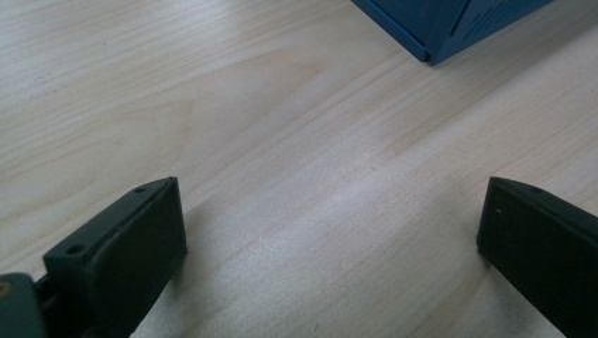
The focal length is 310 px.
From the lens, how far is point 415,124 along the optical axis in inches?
4.76

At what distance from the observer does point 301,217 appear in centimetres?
10.4

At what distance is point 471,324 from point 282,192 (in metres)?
0.071

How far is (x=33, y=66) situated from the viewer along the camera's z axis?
13.6cm

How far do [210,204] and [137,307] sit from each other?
0.044m

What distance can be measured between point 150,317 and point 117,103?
0.086 meters

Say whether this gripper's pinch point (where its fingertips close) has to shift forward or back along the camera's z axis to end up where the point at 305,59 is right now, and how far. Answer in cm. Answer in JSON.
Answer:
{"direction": "forward", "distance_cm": 2.3}

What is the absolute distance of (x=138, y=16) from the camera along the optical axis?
0.151 meters

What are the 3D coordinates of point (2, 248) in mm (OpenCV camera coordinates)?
(-97, 26, 99)

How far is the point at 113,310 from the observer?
58 mm

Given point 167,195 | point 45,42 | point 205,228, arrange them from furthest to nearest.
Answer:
point 45,42, point 205,228, point 167,195

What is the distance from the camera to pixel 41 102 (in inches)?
4.98

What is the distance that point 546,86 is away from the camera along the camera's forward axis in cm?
12.9

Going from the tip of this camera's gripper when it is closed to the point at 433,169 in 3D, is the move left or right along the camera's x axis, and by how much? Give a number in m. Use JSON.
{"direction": "right", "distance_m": 0.040}

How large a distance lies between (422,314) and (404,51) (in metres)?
0.109

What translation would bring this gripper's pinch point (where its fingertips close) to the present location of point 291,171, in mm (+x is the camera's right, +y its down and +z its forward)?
(-12, -7, -1)

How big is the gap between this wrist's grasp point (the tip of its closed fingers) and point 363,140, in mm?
24

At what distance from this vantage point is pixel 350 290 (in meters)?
0.094

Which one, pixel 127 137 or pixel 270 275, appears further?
pixel 127 137

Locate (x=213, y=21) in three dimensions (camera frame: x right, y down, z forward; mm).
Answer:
(-42, -72, 149)

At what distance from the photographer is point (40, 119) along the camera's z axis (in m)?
0.123

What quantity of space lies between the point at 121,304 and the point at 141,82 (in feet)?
0.332

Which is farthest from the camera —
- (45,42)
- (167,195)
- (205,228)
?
(45,42)

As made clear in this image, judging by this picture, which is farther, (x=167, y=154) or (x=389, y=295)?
(x=167, y=154)

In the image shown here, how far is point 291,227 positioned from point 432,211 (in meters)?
0.049

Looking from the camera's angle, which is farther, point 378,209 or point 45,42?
point 45,42

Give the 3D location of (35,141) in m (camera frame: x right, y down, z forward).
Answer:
(-0.102, -0.011, 0.118)
